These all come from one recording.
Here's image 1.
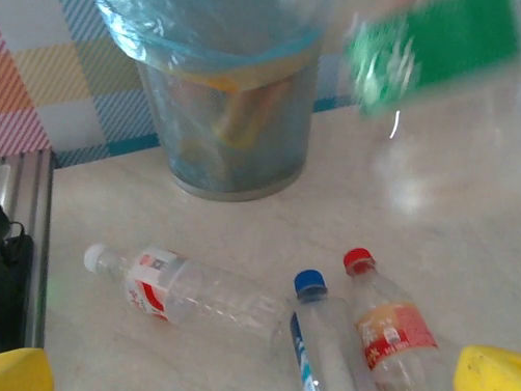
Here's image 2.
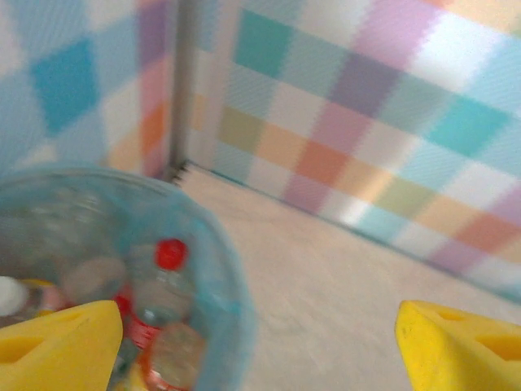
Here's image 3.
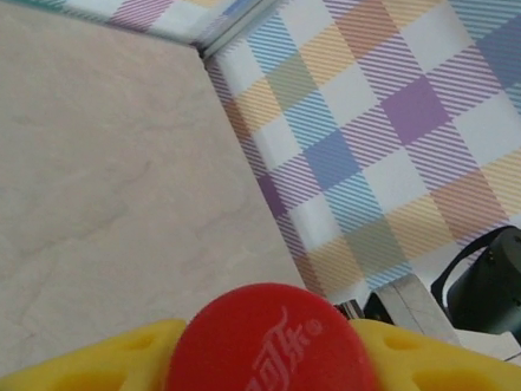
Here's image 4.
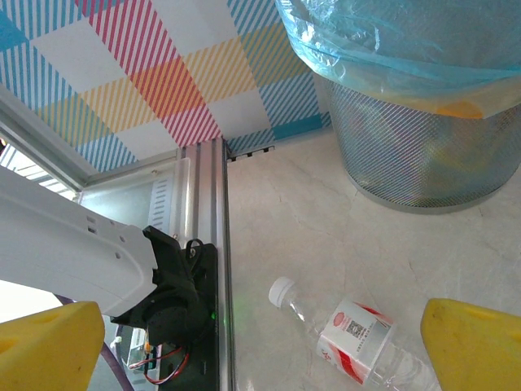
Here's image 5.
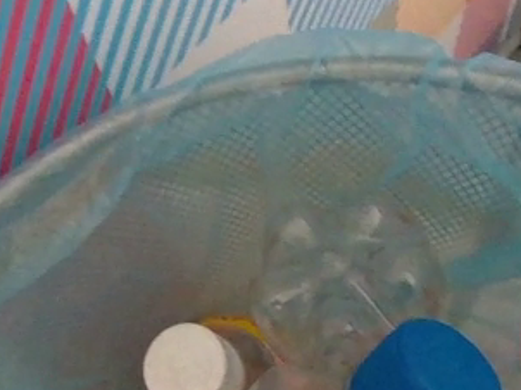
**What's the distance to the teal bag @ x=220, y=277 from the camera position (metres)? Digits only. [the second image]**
0.259

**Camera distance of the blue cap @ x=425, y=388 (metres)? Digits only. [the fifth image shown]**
0.155

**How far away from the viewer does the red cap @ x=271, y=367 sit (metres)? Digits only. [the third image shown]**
0.067

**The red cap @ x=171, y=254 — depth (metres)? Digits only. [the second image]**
0.308

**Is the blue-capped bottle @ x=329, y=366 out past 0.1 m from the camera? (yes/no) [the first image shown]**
Yes

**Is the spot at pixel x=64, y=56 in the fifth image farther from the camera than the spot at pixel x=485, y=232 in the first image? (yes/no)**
No

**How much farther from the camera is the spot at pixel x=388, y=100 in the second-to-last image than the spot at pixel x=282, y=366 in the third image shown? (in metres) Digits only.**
0.172

